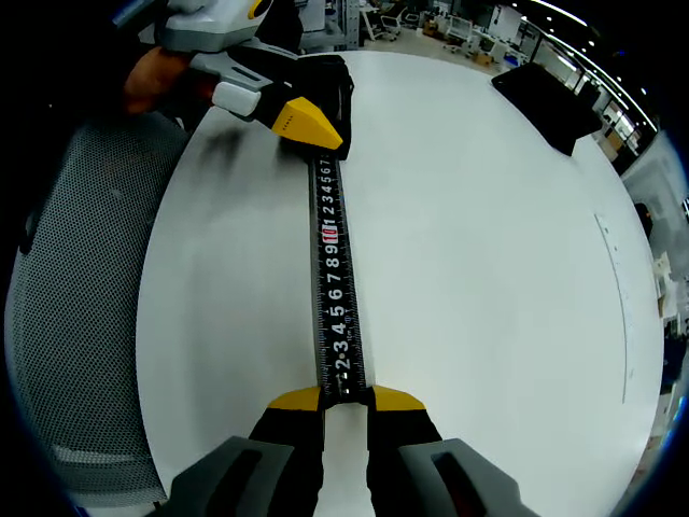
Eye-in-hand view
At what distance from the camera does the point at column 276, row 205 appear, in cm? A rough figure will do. That's 17 centimeters.
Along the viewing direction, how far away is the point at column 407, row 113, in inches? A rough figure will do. I'd estimate 8 inches.
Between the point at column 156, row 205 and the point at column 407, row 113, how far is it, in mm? Somewhere around 298 millimeters.
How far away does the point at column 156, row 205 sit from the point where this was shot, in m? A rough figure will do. Roughly 0.17 meters.
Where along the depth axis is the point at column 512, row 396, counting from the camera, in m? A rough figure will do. The depth is 0.12 meters.
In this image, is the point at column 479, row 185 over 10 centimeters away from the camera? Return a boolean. true
